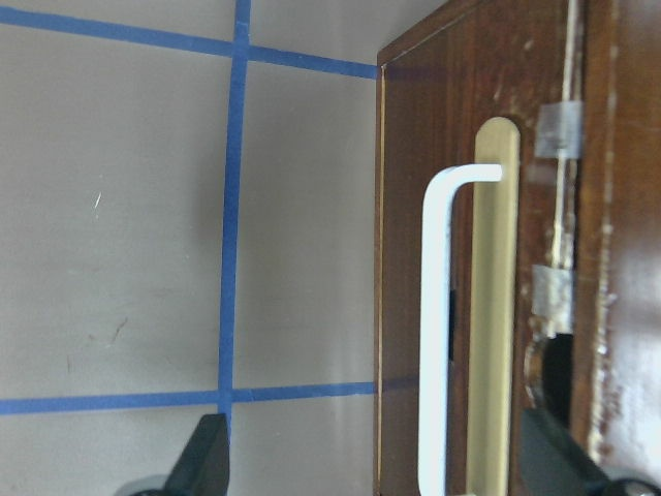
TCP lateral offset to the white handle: 32 mm right
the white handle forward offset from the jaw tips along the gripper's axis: 50 mm
